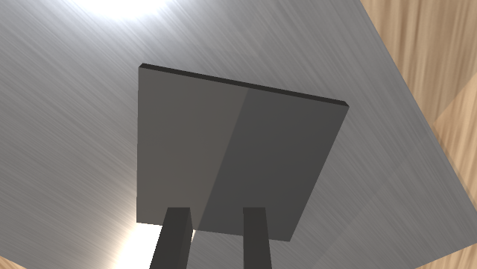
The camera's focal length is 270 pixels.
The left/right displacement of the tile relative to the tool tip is 0.4 centimeters to the right.
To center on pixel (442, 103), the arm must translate right.
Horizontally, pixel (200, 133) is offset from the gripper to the left.
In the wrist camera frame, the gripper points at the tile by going up.
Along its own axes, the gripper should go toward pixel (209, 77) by 0.5 centimeters to the left and 5.1 centimeters up.
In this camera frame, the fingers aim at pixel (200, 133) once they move up.
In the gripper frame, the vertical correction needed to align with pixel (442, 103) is 3.5 centimeters up.
